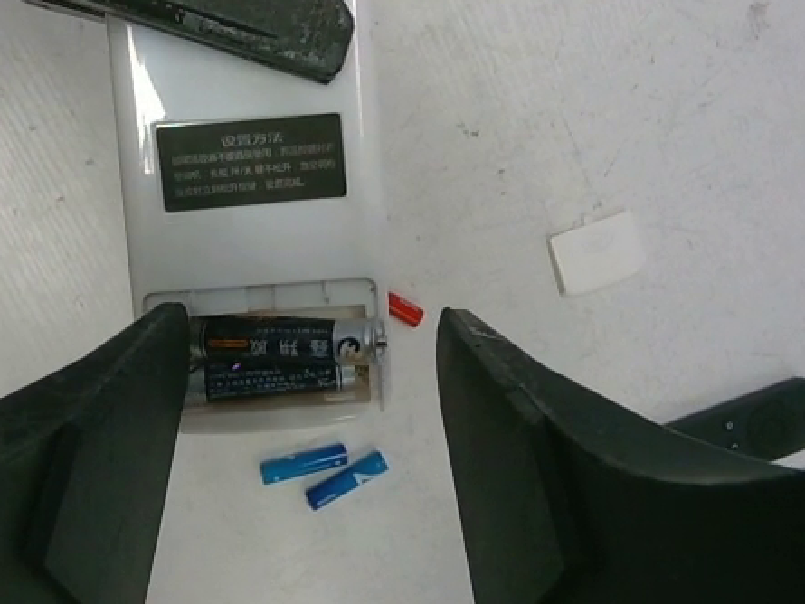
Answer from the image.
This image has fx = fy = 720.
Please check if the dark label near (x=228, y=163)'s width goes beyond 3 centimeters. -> No
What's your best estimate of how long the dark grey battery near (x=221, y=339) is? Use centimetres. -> around 4.1 centimeters
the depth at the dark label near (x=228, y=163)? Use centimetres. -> Its depth is about 14.1 centimeters.
